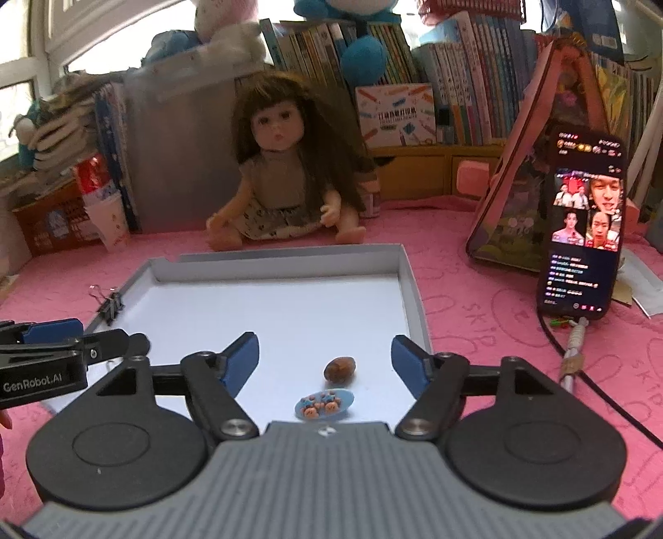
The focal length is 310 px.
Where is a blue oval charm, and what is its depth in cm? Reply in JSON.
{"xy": [324, 403], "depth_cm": 18.3}
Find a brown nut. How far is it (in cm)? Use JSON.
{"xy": [340, 368], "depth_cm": 20.3}
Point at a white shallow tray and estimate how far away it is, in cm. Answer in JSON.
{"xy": [410, 282], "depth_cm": 25.6}
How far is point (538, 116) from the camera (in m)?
0.206
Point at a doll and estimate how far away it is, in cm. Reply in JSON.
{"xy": [282, 174], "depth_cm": 39.0}
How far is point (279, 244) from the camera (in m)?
0.400
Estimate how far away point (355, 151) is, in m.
0.384
